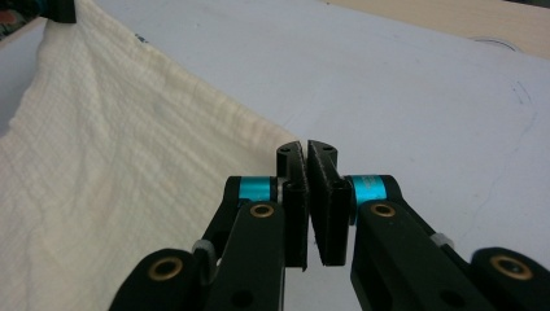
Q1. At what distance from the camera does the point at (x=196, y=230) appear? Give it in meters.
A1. approximately 0.190 m

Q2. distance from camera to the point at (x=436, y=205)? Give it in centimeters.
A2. approximately 16.0 cm

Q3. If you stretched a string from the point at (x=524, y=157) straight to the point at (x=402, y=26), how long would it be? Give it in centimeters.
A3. approximately 14.6 cm

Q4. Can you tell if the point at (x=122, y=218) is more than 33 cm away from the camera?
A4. nope

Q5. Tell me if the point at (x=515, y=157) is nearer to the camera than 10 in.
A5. yep

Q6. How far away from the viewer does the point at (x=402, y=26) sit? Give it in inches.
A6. approximately 9.7 in

